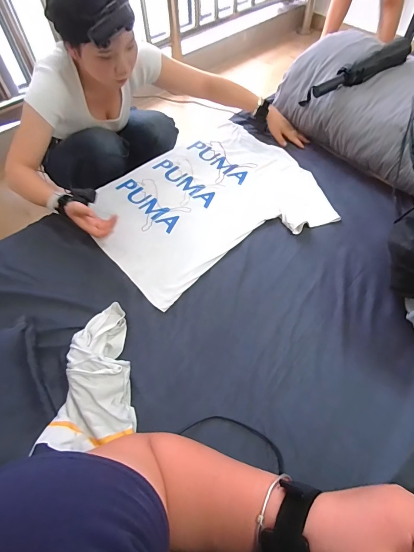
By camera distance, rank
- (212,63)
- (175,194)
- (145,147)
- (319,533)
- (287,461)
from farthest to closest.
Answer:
(212,63)
(145,147)
(175,194)
(287,461)
(319,533)

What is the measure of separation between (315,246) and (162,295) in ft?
1.331

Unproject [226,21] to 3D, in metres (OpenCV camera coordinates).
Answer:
(0.112, -1.442, 1.864)

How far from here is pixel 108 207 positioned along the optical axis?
0.886 meters

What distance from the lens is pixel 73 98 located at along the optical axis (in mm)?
896

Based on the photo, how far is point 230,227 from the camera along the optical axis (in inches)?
33.51

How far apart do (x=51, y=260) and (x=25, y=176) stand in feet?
0.891

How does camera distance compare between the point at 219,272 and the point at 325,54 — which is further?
the point at 325,54

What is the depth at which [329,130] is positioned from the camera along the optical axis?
94.3 centimetres

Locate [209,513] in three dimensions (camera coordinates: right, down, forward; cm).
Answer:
(0.2, 19.6, 26.0)

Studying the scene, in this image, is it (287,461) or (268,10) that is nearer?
(287,461)

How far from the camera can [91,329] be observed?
0.674 metres

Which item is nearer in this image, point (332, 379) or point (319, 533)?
point (319, 533)

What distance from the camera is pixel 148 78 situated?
979mm

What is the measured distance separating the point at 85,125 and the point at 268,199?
1.945 ft

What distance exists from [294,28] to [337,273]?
233.7 centimetres

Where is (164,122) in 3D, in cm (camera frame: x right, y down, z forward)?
(-13.8, -50.1, 107.3)

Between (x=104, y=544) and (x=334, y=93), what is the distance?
1.081 metres

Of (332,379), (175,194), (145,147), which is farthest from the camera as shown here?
(145,147)

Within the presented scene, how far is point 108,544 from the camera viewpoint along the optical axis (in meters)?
0.147

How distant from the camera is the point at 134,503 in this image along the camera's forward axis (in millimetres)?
185

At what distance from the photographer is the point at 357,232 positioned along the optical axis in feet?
2.783

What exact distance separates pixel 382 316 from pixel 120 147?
85.5cm
